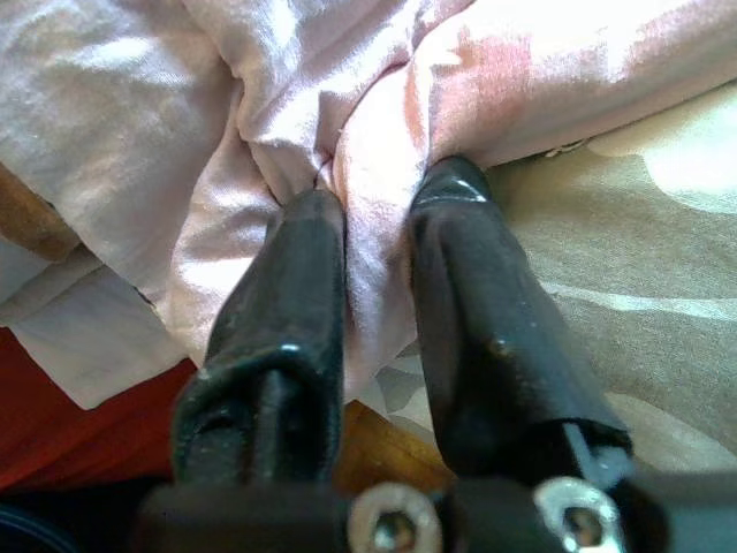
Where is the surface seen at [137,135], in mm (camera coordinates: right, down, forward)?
(-41, -25, 83)

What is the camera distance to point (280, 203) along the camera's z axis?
92mm

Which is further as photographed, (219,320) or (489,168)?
(489,168)

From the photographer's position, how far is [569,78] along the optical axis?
77mm

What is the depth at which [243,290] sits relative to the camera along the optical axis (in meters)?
0.067

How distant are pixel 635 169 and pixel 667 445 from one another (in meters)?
0.048

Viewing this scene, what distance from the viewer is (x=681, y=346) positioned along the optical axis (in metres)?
0.078

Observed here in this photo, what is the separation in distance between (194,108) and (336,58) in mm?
27

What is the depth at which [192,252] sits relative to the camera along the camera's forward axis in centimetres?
9.2

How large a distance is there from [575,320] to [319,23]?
0.071m

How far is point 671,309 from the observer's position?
0.258 feet

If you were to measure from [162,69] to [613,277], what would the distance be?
0.087 m

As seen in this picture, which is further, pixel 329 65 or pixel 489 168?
pixel 489 168

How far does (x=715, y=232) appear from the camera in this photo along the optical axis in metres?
0.077

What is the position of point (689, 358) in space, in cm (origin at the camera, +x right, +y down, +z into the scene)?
(5.5, 1.4, 7.7)

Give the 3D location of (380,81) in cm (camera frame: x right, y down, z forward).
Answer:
(0.3, -3.6, 8.7)

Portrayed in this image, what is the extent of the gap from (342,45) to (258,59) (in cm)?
1.6

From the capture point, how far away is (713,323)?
0.076 m

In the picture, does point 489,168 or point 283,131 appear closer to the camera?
point 283,131

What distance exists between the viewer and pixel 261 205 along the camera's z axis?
0.295 ft

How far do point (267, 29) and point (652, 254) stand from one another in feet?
0.244
